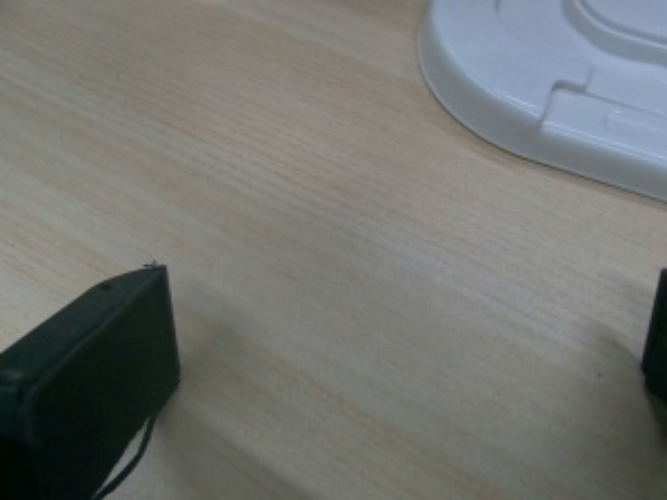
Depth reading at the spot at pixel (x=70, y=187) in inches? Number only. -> 4.8
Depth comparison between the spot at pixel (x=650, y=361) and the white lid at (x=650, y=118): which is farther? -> white lid at (x=650, y=118)
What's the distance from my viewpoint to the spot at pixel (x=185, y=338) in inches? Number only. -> 4.0
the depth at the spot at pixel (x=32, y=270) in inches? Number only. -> 4.4
